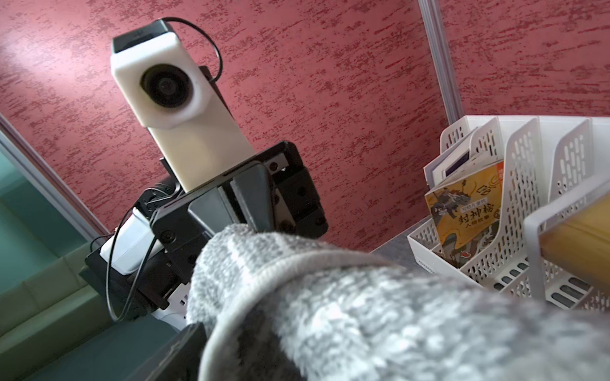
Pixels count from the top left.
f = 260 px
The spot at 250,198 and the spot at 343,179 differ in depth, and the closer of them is the spot at 250,198.
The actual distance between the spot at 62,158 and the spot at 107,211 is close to 145 millimeters.
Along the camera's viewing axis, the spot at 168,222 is 153 millimeters out.
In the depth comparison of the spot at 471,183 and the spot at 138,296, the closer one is the spot at 138,296.
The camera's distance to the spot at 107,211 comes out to 700 millimeters.
